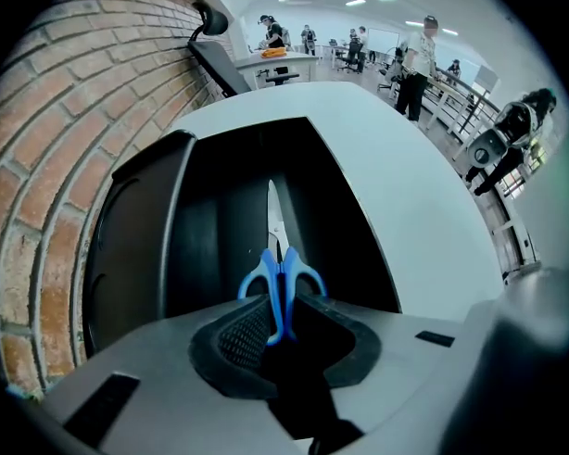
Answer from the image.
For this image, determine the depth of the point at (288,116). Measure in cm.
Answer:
24.0 cm.
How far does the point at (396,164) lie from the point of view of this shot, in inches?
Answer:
6.7 in.
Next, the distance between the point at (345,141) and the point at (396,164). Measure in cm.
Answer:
8.7 cm.
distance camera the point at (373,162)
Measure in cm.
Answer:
17.5 cm.
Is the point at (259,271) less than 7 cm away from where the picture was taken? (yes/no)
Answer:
No.
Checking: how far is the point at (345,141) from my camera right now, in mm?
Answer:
196 mm.
